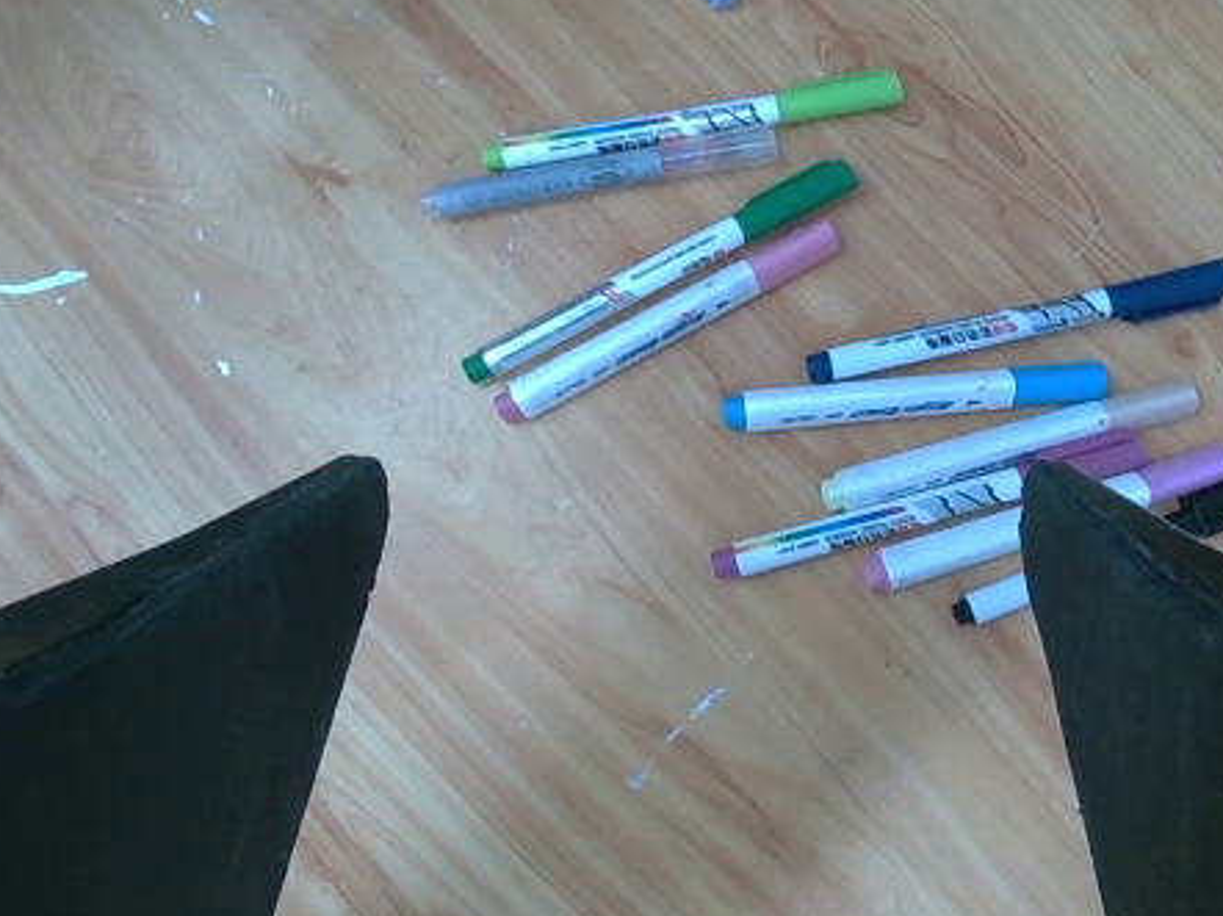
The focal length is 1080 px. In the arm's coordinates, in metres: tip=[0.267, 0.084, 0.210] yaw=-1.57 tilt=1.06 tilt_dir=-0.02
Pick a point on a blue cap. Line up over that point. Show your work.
Blue cap: at (1199, 286)
Where the gripper would land: (708, 530)
Gap right in the picture ~ 0.158 m
Gap up in the picture ~ 0.077 m
Picture right, in the arm's axes = (cos(yaw), sin(yaw)) = (cos(-1.57), sin(-1.57)) = (0.001, -1.000)
Picture up, in the arm's axes = (-sin(yaw), cos(yaw)) = (1.000, 0.001)
Move = gap right * picture right + gap up * picture up = 0.158 * (0.001, -1.000) + 0.077 * (1.000, 0.001) = (0.077, -0.158) m
Target = tip + move = (0.267, 0.084) + (0.077, -0.158) = (0.344, -0.074) m
Distance to move = sqrt(0.077**2 + (-0.158)**2) = 0.176 m
Already lined up (within 0.02 m)? 0.176 >= 0.02, so no
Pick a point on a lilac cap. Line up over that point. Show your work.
Lilac cap: at (798, 250)
Where the gripper would land: (708, 530)
Gap right in the picture ~ 0.029 m
Gap up in the picture ~ 0.089 m
Picture right, in the arm's axes = (cos(yaw), sin(yaw)) = (cos(-1.57), sin(-1.57)) = (0.001, -1.000)
Picture up, in the arm's axes = (-sin(yaw), cos(yaw)) = (1.000, 0.001)
Move = gap right * picture right + gap up * picture up = 0.029 * (0.001, -1.000) + 0.089 * (1.000, 0.001) = (0.089, -0.029) m
Target = tip + move = (0.267, 0.084) + (0.089, -0.029) = (0.356, 0.055) m
Distance to move = sqrt(0.089**2 + (-0.029)**2) = 0.094 m
Already lined up (within 0.02 m)? 0.094 >= 0.02, so no
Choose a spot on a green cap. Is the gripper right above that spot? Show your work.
Green cap: at (848, 92)
Where the gripper would land: (708, 530)
Gap right in the picture ~ 0.046 m
Gap up in the picture ~ 0.144 m
Picture right, in the arm's axes = (cos(yaw), sin(yaw)) = (cos(-1.57), sin(-1.57)) = (0.001, -1.000)
Picture up, in the arm's axes = (-sin(yaw), cos(yaw)) = (1.000, 0.001)
Move = gap right * picture right + gap up * picture up = 0.046 * (0.001, -1.000) + 0.144 * (1.000, 0.001) = (0.144, -0.046) m
Target = tip + move = (0.267, 0.084) + (0.144, -0.046) = (0.411, 0.038) m
Distance to move = sqrt(0.144**2 + (-0.046)**2) = 0.151 m
Lined up (within 0.02 m)? 0.151 >= 0.02, so no
